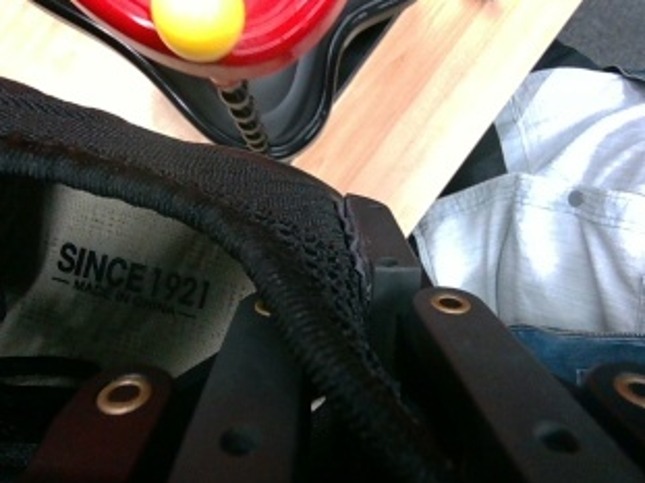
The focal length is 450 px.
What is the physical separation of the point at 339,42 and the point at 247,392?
0.372 meters

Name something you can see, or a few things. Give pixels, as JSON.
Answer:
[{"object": "collar", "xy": [320, 303]}, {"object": "insole label", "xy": [131, 280]}]

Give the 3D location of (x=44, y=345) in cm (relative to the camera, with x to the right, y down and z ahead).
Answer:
(-8.8, 3.3, 13.9)

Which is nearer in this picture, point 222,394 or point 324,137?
point 222,394

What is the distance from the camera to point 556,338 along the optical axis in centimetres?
46.5

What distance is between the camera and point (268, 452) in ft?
0.173

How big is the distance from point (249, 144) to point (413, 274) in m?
0.271

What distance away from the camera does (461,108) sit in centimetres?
49.6

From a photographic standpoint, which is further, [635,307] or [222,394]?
[635,307]

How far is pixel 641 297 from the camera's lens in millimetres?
427

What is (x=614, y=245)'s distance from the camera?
0.442 meters

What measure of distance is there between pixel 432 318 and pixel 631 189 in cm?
45.9

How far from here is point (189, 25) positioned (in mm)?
142

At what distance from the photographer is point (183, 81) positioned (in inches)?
14.81

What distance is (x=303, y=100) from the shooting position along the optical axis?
0.386 metres

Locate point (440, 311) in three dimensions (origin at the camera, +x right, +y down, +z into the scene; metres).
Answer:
(0.020, 0.012, 0.078)

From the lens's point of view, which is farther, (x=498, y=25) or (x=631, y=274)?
(x=498, y=25)

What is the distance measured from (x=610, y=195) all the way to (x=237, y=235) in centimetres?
46.8
